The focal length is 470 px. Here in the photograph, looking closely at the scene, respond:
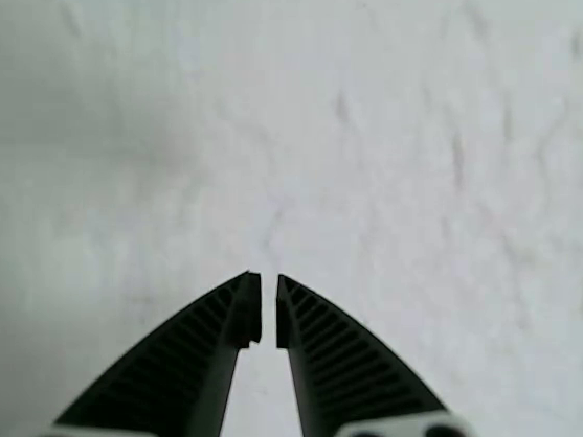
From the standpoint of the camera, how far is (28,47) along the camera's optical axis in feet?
0.514

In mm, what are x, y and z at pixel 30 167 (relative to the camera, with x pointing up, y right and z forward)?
(18, -93, 168)

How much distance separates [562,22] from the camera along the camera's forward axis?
0.494ft

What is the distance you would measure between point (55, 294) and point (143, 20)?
107mm

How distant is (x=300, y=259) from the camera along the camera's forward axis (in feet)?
0.576

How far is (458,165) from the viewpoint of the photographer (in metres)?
0.164

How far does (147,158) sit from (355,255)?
0.083 m

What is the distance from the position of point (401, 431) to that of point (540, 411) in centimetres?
14.9

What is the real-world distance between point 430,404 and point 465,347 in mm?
110

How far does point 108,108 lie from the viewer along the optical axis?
16.2cm

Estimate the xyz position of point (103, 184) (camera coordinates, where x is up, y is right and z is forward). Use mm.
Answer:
(12, -68, 169)

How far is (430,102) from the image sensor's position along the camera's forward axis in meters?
0.159

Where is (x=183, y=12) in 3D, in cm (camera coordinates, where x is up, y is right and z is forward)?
(6.7, -3.5, 15.3)

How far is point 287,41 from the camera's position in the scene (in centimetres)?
15.5

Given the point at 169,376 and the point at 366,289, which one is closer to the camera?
the point at 169,376

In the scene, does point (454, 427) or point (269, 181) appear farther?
point (269, 181)

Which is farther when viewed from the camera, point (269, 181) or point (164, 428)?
point (269, 181)

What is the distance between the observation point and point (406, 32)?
0.153 m

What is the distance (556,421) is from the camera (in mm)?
193

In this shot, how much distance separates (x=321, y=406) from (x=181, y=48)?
12.2cm
